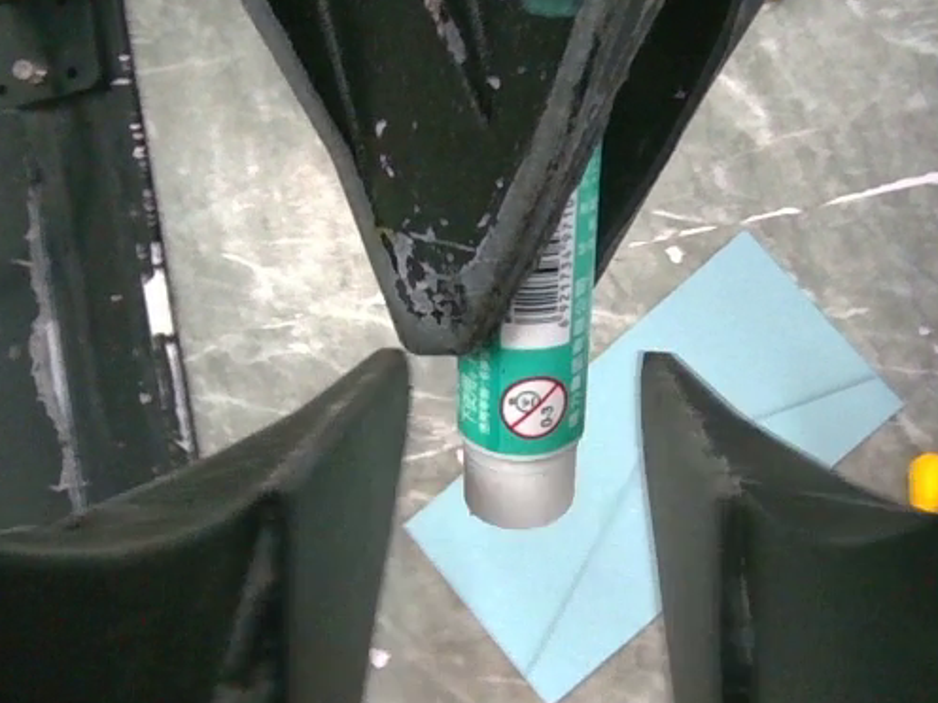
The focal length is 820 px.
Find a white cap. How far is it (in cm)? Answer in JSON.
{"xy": [517, 486], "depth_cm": 12.0}
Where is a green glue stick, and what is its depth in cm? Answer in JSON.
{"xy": [522, 378], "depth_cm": 11.4}
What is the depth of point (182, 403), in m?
0.419
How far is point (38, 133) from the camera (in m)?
0.432
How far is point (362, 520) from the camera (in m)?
0.113
